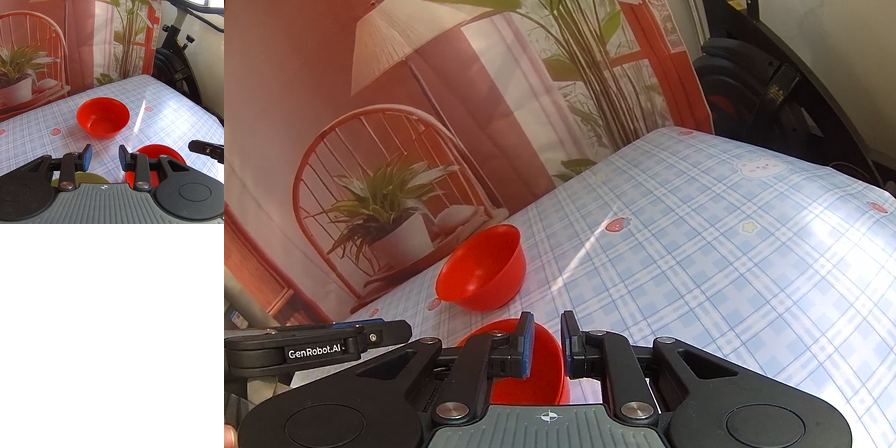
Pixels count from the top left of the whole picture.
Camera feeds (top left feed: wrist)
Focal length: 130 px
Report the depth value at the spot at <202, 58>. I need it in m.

approximately 0.734 meters

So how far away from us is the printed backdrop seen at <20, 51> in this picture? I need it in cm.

approximately 30.5 centimeters

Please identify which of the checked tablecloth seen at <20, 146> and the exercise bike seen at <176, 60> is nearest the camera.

the checked tablecloth

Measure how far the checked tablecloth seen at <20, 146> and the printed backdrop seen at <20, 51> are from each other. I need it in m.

approximately 0.295 meters

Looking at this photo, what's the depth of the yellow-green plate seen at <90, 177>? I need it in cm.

approximately 19.1 centimeters

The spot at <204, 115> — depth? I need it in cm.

approximately 38.7 centimeters

